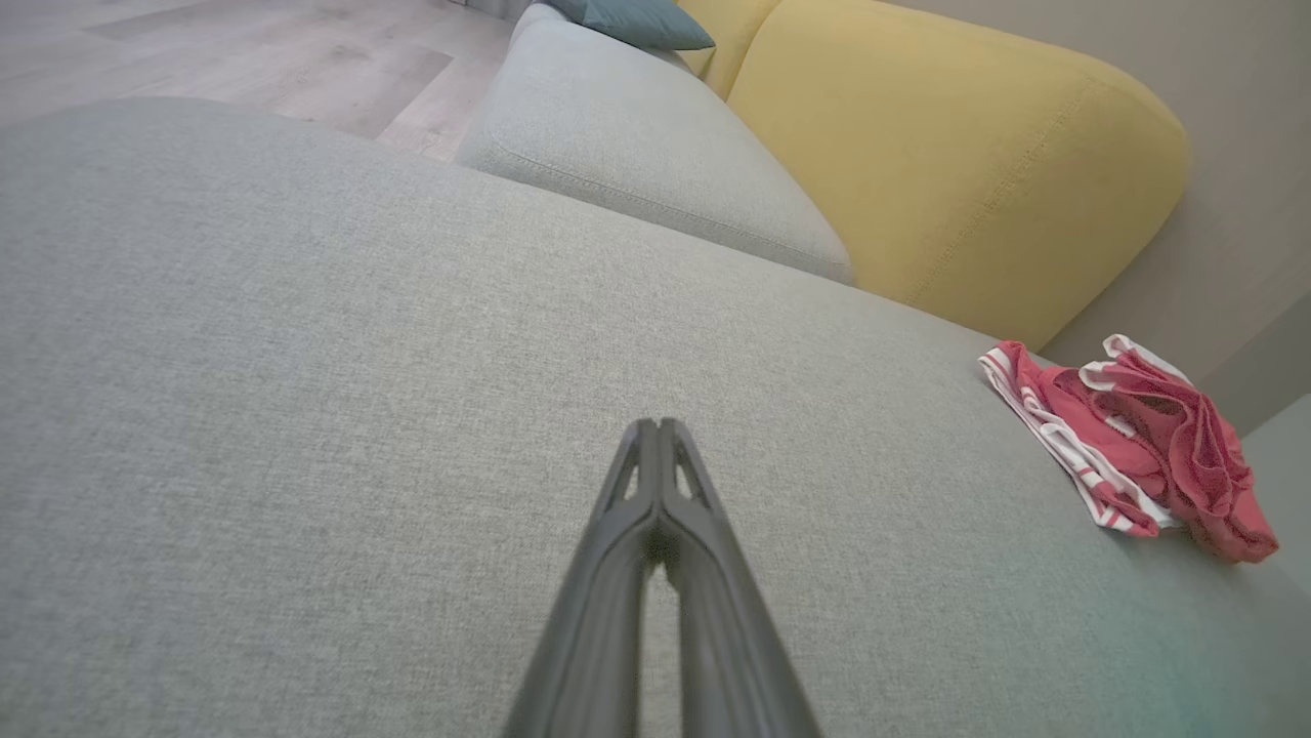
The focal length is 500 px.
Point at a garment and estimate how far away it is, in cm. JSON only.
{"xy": [1140, 439], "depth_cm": 35.4}
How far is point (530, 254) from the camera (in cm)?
30.9
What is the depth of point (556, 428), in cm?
21.5
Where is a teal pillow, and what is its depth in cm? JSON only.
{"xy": [648, 29], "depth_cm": 146.6}
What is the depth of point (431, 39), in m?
2.079
